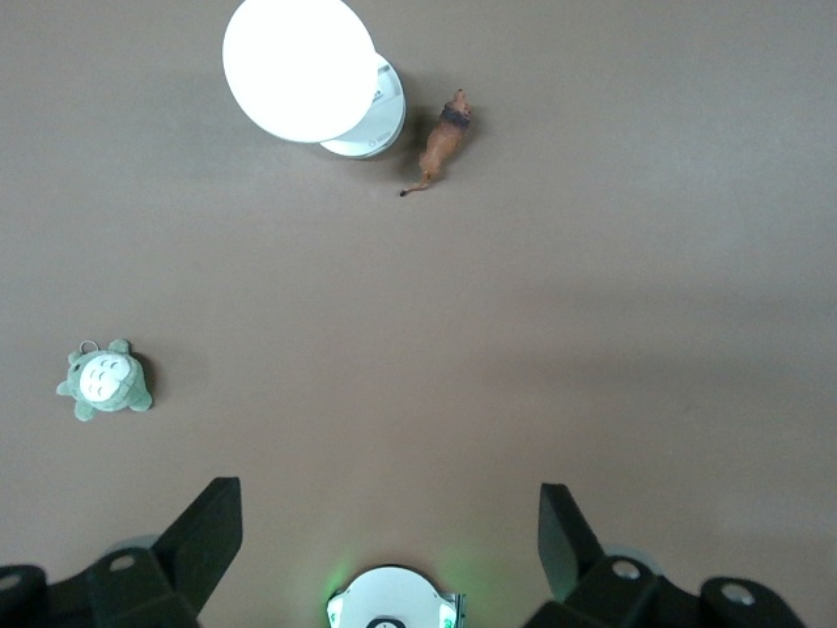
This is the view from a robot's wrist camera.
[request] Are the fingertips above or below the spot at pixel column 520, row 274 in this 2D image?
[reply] below
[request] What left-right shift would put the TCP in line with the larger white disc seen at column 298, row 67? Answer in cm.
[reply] left by 8.4 cm
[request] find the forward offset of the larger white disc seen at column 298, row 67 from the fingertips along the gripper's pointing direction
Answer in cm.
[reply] about 24.1 cm
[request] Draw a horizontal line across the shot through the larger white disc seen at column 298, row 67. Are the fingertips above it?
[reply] no
